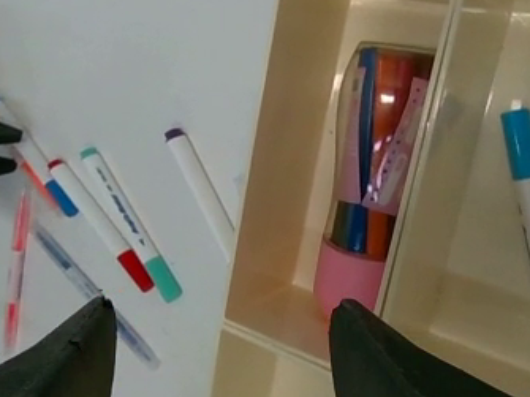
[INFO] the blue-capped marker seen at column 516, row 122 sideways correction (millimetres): 126 to the right
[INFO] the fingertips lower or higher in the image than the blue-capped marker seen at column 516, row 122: lower
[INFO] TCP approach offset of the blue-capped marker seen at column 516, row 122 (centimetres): 12.5
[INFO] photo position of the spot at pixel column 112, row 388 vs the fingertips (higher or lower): lower
